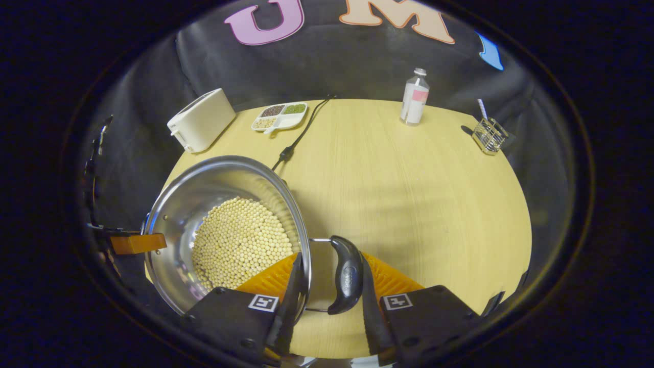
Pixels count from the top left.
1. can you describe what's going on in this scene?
a gripper with orange-lined fingers is at the black handle of a big metal pot with pale beans in it, on a light wood table. further back there's a white toaster, a divided white tray, a black cable, a bottle and a wire holder. dark fabric hangs behind the table, with big colourful letters on it.
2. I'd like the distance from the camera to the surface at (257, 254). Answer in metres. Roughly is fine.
0.18 m
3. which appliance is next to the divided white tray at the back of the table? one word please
toaster
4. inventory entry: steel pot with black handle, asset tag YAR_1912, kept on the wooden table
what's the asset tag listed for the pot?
YAR_1912
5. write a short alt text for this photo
a two-fingered gripper at the handle of a steel pot holding pale round beans on a light wooden table.
